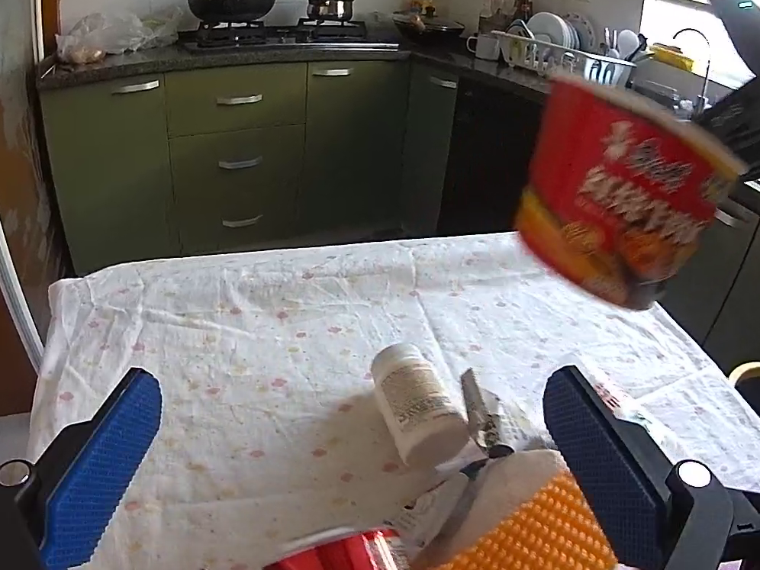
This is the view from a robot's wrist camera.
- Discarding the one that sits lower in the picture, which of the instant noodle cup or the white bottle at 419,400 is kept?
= the instant noodle cup
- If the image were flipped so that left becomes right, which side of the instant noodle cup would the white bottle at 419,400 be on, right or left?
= right
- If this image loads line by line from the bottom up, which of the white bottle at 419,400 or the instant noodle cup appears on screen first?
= the white bottle
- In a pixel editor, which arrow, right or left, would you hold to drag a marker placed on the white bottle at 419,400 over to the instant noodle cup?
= right
